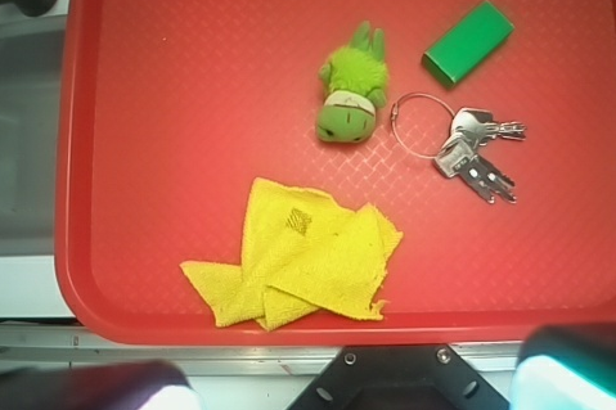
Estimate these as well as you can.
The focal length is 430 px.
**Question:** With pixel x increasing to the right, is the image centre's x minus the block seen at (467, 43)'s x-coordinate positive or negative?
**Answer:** negative

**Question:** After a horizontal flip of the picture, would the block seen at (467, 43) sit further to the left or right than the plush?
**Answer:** left

